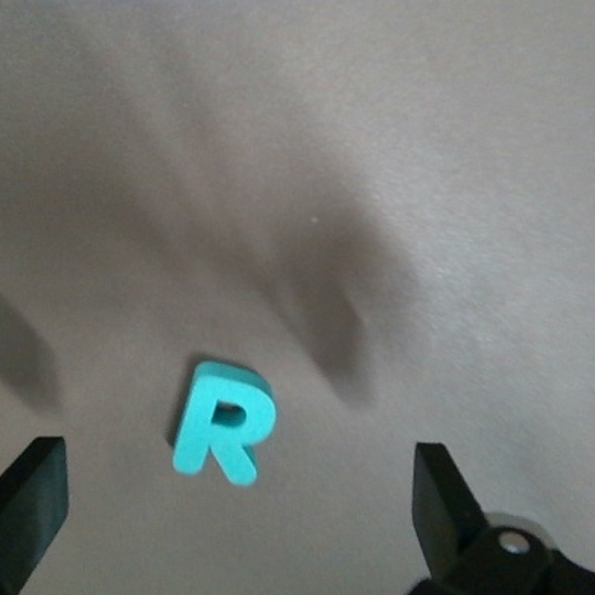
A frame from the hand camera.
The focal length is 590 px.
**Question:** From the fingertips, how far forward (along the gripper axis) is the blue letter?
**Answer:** 0.7 centimeters forward.

